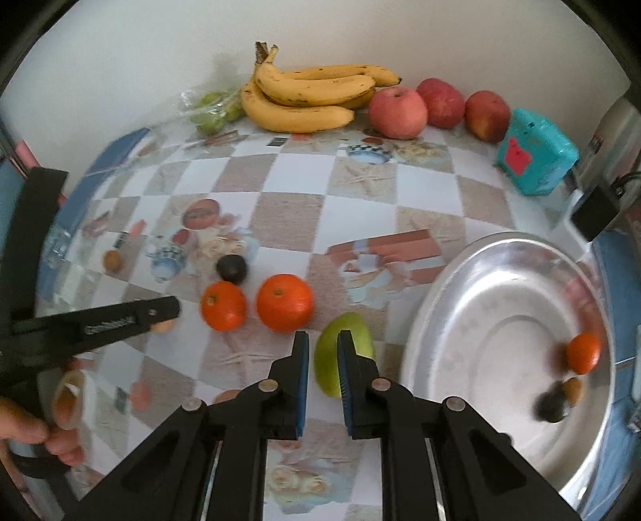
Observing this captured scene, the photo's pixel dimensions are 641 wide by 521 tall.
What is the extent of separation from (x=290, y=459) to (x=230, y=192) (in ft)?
0.83

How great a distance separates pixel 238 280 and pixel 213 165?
0.18 m

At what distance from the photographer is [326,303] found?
18.2 centimetres

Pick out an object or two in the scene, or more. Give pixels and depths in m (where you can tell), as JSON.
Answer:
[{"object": "metal basin", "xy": [440, 304], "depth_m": 0.146}, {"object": "green fruit", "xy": [327, 360], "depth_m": 0.135}, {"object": "small orange fruit", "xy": [583, 353]}, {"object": "teal box", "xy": [535, 154]}]

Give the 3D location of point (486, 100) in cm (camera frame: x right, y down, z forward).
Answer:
(22.7, -23.8, 21.1)

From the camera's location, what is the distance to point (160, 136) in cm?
36.5

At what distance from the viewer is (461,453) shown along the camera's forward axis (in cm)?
4.6

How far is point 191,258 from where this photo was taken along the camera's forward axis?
215mm

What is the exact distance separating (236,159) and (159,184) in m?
0.12

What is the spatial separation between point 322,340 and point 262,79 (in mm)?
325

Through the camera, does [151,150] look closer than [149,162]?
No

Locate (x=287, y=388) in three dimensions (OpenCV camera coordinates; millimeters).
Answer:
(-12, 41, 82)

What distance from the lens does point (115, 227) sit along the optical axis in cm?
25.8

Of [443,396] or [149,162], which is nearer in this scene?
[443,396]

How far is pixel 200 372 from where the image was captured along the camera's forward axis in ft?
0.55

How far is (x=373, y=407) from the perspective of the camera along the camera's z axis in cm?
7.2

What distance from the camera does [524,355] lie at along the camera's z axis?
5.57 inches

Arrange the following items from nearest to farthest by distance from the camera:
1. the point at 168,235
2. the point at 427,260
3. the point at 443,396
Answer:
the point at 443,396 < the point at 427,260 < the point at 168,235
